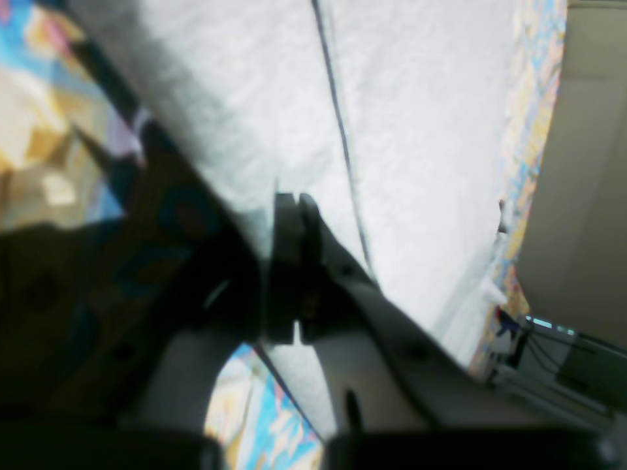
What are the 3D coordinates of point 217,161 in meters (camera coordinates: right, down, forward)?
(-0.028, -0.021, 0.102)

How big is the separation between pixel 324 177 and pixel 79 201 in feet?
0.305

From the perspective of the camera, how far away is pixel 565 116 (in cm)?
62.8

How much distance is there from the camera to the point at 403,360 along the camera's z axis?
6.2 centimetres

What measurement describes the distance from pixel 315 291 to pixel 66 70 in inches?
3.00

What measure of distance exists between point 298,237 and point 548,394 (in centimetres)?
161.1

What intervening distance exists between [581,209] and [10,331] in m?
0.852

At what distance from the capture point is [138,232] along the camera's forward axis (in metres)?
0.091

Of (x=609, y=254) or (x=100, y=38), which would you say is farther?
(x=609, y=254)

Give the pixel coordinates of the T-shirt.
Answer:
(412,130)

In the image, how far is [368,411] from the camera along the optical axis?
0.072m

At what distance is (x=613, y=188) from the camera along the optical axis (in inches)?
25.72

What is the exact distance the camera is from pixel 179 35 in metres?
0.084

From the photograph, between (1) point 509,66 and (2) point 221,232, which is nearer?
(2) point 221,232

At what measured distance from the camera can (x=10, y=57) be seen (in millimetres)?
62

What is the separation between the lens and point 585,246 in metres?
0.747

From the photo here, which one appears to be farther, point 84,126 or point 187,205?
point 187,205

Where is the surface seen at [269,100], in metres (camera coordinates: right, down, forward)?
(-0.014, -0.043, 0.113)
